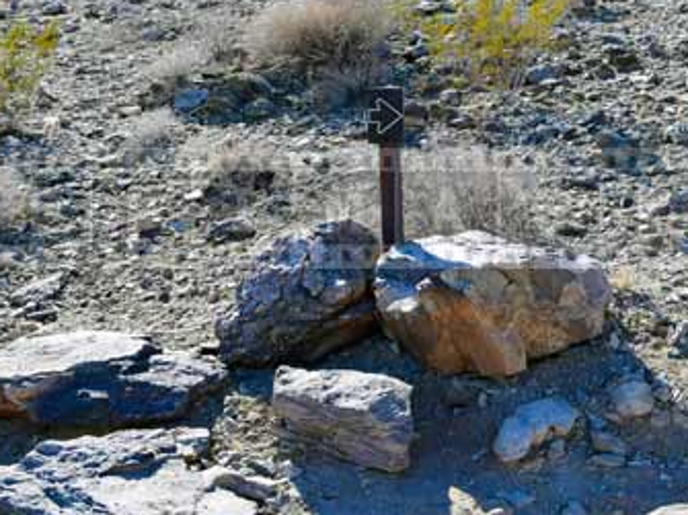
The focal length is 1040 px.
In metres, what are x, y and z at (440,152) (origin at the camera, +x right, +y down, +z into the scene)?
(0.64, -0.69, 6.82)

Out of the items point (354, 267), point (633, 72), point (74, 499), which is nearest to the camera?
point (74, 499)

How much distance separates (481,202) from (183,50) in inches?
204

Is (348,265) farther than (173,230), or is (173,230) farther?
(173,230)

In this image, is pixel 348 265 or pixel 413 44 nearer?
pixel 348 265

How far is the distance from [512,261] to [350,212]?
1.88 meters

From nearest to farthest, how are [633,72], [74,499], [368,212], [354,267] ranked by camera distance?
1. [74,499]
2. [354,267]
3. [368,212]
4. [633,72]

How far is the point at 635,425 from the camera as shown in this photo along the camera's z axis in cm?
427

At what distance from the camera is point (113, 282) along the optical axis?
609 cm

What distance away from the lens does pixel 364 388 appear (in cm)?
430

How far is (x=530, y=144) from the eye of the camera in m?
7.25

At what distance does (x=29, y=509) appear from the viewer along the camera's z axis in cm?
380

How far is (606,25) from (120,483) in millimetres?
7730

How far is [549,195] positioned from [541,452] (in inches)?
97.9

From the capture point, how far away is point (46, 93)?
9886 mm

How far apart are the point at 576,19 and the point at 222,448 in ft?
24.4

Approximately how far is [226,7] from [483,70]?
5665 millimetres

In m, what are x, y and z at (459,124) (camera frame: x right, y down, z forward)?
(0.86, -1.00, 7.75)

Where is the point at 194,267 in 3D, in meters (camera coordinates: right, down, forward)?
(-0.86, 0.06, 6.06)

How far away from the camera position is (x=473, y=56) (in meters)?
8.56

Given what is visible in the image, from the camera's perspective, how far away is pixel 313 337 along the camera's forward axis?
4.89 metres

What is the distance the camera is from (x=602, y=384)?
446 centimetres

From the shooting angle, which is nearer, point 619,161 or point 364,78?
point 619,161
